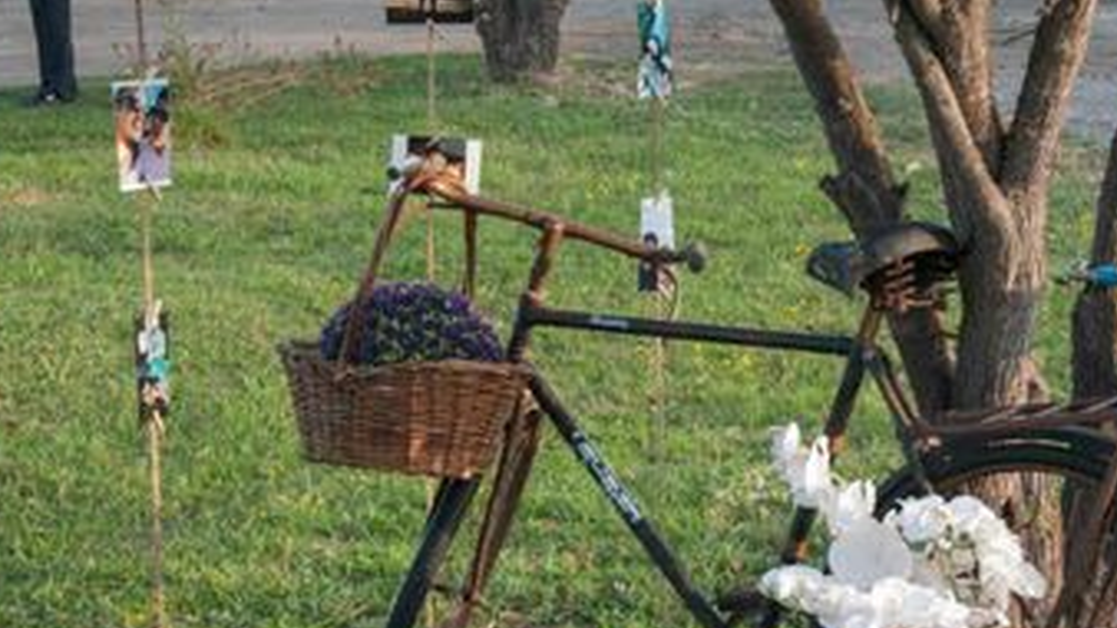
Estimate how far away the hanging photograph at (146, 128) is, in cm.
442.2
